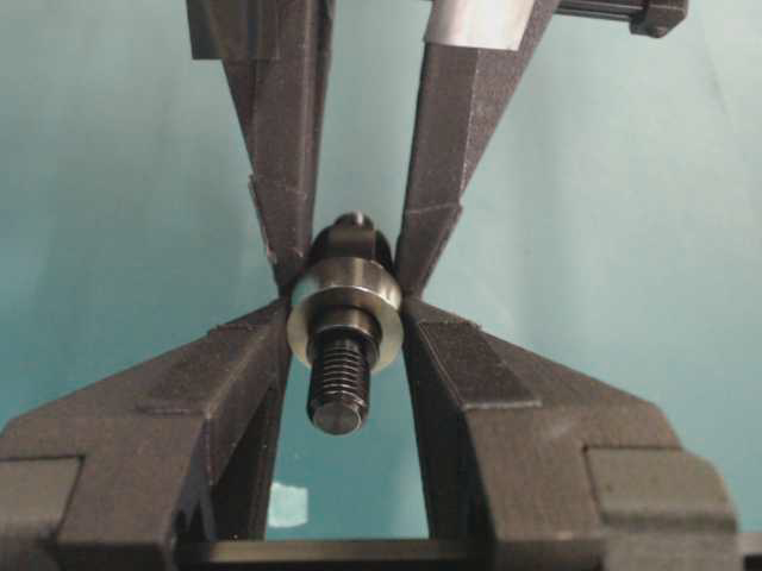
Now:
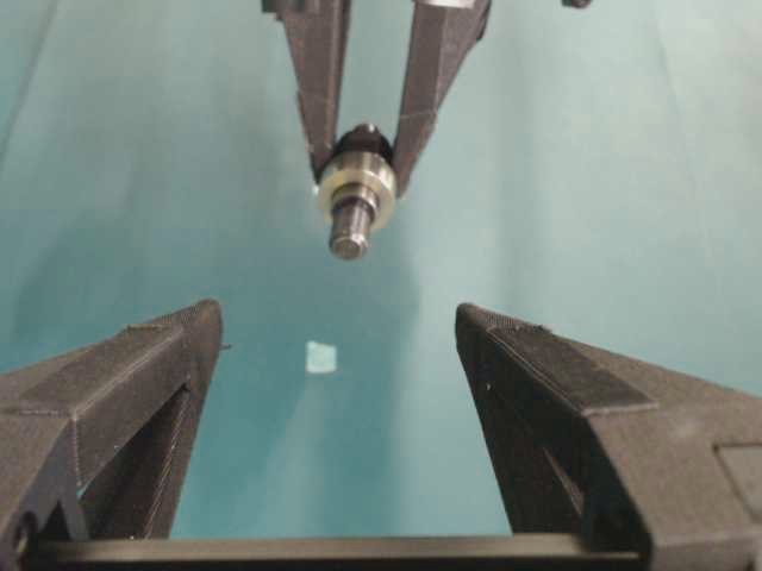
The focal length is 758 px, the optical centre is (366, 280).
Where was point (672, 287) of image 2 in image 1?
[756, 390]
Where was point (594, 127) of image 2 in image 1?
[642, 173]
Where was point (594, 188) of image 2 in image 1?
[648, 255]
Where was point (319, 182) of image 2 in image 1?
[289, 304]
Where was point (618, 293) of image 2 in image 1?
[689, 401]
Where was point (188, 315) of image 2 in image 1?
on the gripper
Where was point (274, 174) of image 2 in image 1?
[235, 249]
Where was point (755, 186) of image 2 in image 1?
out of view
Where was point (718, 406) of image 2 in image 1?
on the gripper
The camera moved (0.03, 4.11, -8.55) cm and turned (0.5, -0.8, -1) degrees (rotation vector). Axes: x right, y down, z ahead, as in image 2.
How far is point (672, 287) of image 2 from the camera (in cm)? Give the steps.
In image 1: (756, 390)
Lens distortion: small
With the camera's turn undone = (756, 390) rotated by (-0.5, 0.8, 1) degrees = (768, 405)
Parallax in y = 405 - 287 = 118 px
Pixels from centre = 405 - 280 = 125 px
Depth = (focal length · move down - pixels from centre · move ahead) / parallax = (758 · 4.11 - 125 · (-8.55)) / 118 = (3115.38 - (-1068.75)) / 118 = 4184.13 / 118 = 35.5 cm
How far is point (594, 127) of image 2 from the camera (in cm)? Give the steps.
In image 1: (642, 173)
Lens distortion: small
With the camera's turn undone = (642, 173) rotated by (-0.5, 0.8, 1) degrees = (655, 184)
Parallax in x = 655 - 594 = 61 px
Pixels from centre = 655 - 366 = 289 px
Depth = (focal length · move right - pixels from centre · move ahead) / parallax = (758 · 0.03 - 289 · (-8.55)) / 61 = (22.74 - (-2470.95)) / 61 = 2493.69 / 61 = 40.9 cm
